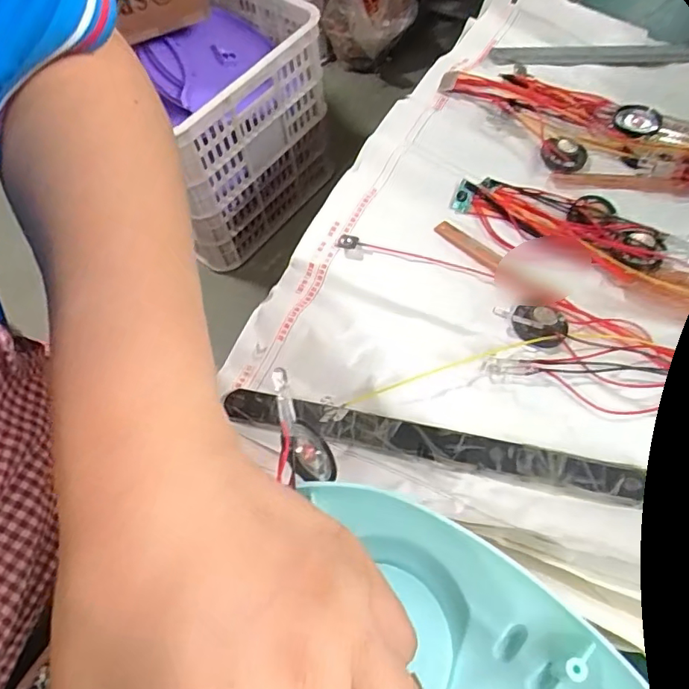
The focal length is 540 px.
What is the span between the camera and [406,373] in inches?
11.05

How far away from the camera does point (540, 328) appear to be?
0.891 ft

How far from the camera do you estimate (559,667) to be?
17.6 centimetres

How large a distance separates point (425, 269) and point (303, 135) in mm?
993

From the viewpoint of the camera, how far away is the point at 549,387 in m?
0.269

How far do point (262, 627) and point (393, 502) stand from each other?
0.222 feet

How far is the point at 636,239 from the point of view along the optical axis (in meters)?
0.304

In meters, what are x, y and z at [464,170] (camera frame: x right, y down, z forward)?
(0.074, -0.107, 0.334)

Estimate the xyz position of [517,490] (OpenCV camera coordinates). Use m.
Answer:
(0.081, 0.068, 0.254)

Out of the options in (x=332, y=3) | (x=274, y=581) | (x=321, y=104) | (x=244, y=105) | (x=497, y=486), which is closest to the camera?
(x=274, y=581)

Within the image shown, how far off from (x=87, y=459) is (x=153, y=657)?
52 mm

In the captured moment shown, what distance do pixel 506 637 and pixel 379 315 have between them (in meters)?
0.165

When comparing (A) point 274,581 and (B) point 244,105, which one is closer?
(A) point 274,581

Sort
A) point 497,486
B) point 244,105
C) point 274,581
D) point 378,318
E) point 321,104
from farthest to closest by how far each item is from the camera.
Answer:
point 321,104
point 244,105
point 378,318
point 497,486
point 274,581

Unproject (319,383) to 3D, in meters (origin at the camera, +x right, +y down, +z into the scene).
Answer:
(-0.013, 0.021, 0.287)

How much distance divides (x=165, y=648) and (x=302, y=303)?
0.663ft

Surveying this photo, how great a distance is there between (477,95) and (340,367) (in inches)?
8.59

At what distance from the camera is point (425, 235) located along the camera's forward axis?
0.313 meters

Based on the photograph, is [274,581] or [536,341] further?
[536,341]

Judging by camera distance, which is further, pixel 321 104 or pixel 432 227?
pixel 321 104

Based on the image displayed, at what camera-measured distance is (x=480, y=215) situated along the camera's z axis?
1.051 feet

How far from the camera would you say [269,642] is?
0.438ft

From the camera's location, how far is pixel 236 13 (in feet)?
3.880
